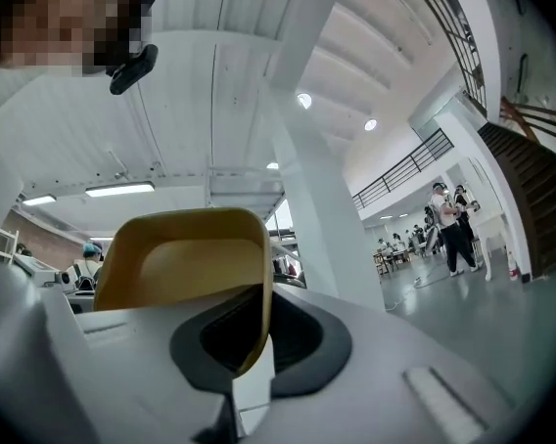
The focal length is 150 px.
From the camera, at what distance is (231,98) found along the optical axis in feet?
4.030

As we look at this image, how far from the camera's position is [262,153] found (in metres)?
1.745

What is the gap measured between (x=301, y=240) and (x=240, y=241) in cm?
59.0

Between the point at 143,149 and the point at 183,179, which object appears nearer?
the point at 143,149

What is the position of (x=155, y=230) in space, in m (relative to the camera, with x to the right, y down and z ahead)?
(-0.138, 0.011, 0.136)

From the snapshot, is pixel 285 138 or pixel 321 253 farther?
pixel 285 138

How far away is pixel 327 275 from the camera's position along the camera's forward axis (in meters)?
0.549

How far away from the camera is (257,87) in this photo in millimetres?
1180

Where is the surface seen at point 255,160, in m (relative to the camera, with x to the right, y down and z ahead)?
(-0.288, -0.816, 1.862)

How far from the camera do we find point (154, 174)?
1911mm

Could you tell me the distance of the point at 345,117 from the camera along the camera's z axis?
4.618 m

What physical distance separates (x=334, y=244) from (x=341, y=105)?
18.775ft

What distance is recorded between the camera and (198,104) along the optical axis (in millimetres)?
1176

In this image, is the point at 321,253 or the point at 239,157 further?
the point at 239,157

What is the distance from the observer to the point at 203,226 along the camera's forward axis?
146 mm

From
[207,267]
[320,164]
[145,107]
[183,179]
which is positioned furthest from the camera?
[183,179]

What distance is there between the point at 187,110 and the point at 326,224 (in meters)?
1.804

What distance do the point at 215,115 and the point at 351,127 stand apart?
5.909 metres

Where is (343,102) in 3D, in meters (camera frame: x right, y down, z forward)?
(2.270, -4.005, 3.955)

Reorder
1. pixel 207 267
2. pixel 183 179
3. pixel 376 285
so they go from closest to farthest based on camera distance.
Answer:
pixel 207 267
pixel 376 285
pixel 183 179

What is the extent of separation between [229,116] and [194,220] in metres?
1.836

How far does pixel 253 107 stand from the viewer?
138.8cm

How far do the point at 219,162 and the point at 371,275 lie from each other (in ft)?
7.628
